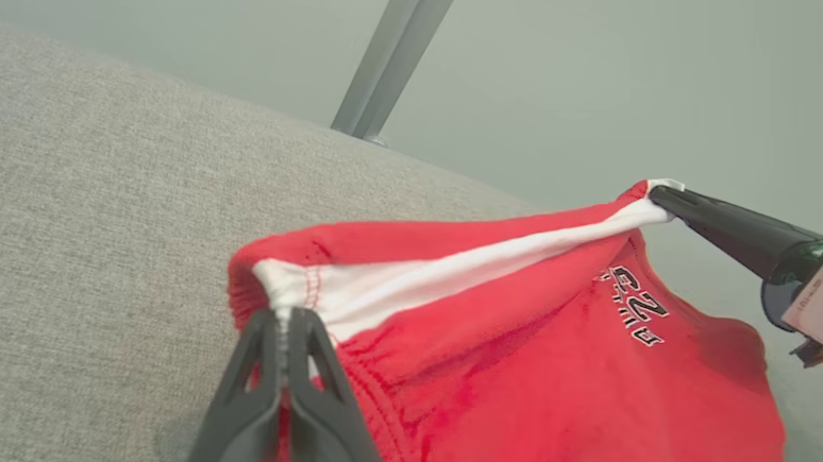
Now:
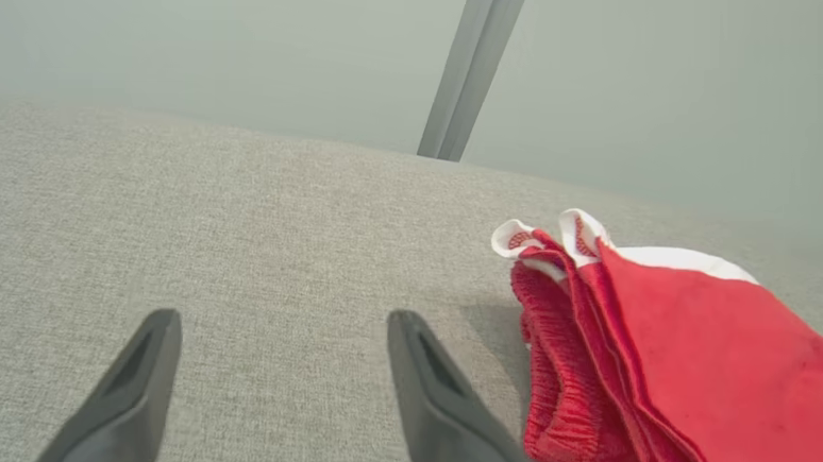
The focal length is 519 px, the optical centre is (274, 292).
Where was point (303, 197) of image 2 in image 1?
[182, 187]
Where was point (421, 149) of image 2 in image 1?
[340, 114]
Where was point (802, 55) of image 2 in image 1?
[727, 77]
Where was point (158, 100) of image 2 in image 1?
[28, 1]
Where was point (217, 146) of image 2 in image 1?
[71, 87]
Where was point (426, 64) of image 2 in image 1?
[359, 15]
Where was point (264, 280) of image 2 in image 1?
[95, 339]
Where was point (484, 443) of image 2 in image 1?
on the gripper
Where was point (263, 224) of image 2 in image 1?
[112, 231]
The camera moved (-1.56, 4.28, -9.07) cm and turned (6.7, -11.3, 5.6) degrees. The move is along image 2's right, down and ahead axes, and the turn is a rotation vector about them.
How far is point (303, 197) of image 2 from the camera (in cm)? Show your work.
Match in image 1: (182, 187)
Lens distortion: small
Corrected for the turn = (182, 187) rotated by (-6.7, 11.3, -5.6) degrees = (279, 254)
Shift in y = 254 - 197 = 57 px
Pixels from centre = 254 - 292 = -38 px
Depth = (focal length × move down - pixels from centre × move ahead) / shift = (519 × 4.28 - (-38) × (-9.07)) / 57 = (2221.32 - 344.66) / 57 = 1876.66 / 57 = 32.9 cm
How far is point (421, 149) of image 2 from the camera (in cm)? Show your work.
Match in image 1: (340, 114)
Lens distortion: small
Corrected for the turn = (340, 114) rotated by (-6.7, 11.3, -5.6) degrees = (429, 163)
Shift in y = 163 - 149 = 14 px
Pixels from centre = 163 - 292 = -129 px
Depth = (focal length × move down - pixels from centre × move ahead) / shift = (519 × 4.28 - (-129) × (-9.07)) / 14 = (2221.32 - 1170.03) / 14 = 1051.29 / 14 = 75.1 cm
